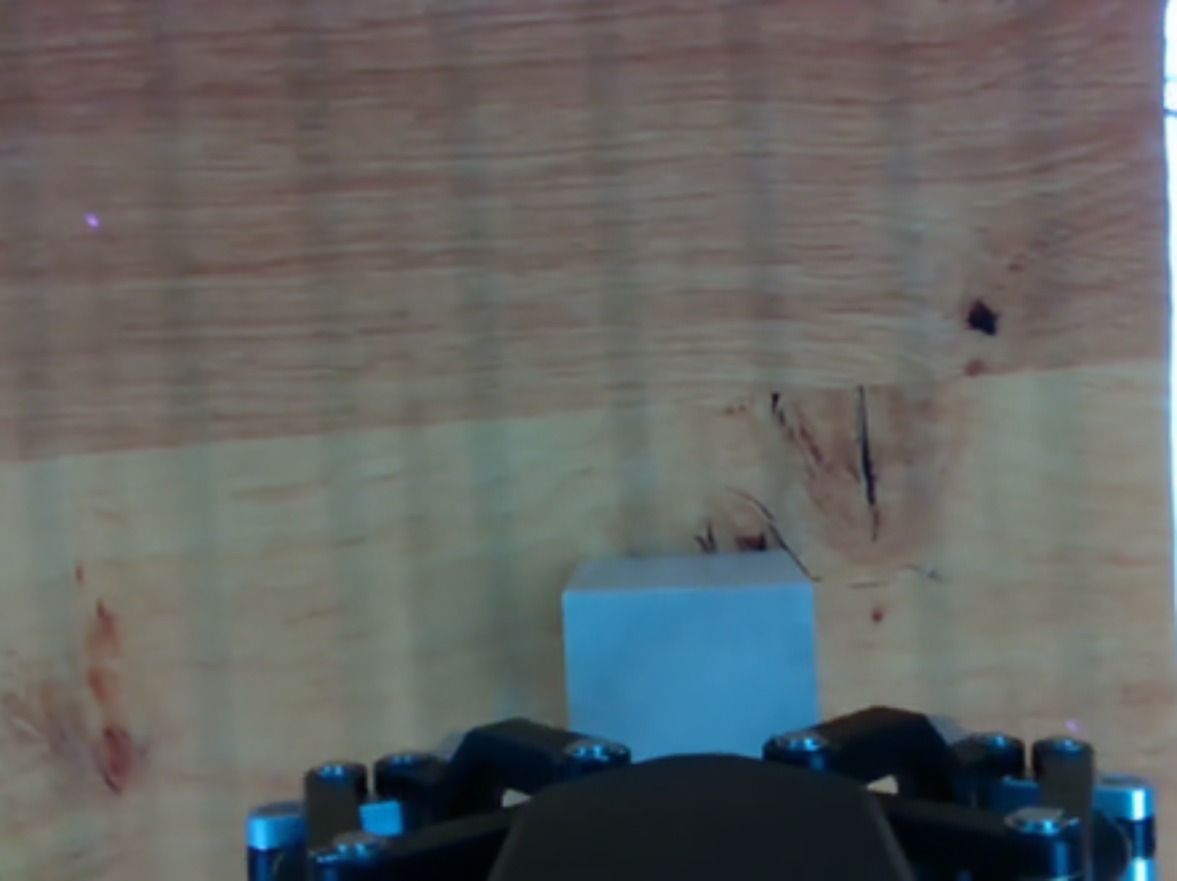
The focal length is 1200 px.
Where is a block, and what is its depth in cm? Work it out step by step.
Pixel: (691, 658)
Edge pixels: (565, 662), (813, 651)
Size in pixels = √((813 − 565)² + (662 − 651)²) = 248 px
True size ≈ 5.7 cm
Depth = focal length × true size / size in pixels = 1200 × 5.7 / 248 = 27.6 cm
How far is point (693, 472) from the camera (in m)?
0.34
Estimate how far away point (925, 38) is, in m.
0.34
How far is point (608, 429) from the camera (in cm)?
33.5
